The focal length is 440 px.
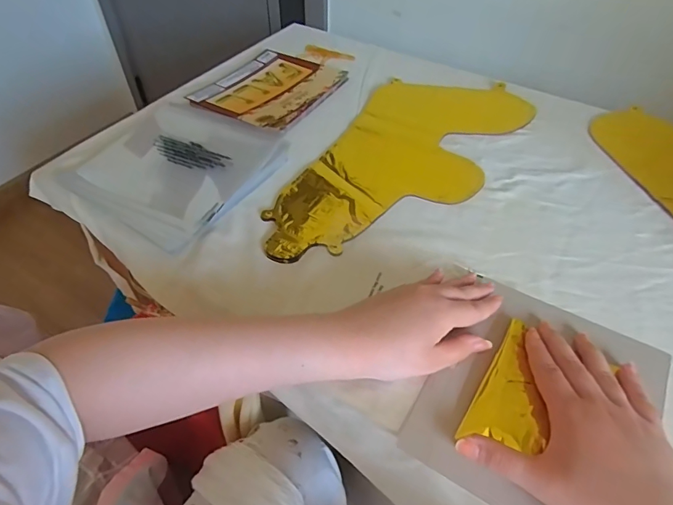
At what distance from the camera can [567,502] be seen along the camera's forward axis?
11.79 inches

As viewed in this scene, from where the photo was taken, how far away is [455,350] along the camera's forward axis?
0.38 m

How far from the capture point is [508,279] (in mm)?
455

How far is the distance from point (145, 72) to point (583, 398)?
6.228 feet

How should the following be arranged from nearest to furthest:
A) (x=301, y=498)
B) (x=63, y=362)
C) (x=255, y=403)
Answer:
(x=63, y=362) < (x=301, y=498) < (x=255, y=403)

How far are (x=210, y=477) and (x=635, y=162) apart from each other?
0.65m

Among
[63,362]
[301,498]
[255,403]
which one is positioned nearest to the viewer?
[63,362]

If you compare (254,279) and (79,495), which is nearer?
(254,279)

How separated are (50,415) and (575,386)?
14.75 inches

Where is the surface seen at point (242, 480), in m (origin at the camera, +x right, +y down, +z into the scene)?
(-0.109, 0.261, 0.507)

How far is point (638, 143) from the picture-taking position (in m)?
0.60

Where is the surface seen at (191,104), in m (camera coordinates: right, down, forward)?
(-0.221, -0.224, 0.657)

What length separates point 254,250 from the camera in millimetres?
470

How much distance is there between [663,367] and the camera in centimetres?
39.3

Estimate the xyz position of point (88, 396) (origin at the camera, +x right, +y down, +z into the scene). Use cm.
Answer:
(-17.6, 10.2, 30.6)

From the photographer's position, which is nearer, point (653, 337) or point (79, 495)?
point (653, 337)

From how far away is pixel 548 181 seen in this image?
548mm

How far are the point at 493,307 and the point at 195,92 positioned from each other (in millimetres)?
549

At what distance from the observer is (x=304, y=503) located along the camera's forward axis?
51.8 centimetres

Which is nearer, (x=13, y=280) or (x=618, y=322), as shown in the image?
(x=618, y=322)

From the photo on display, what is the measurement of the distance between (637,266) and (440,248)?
19.0cm

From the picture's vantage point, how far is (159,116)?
0.63 metres

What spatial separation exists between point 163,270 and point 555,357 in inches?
14.78
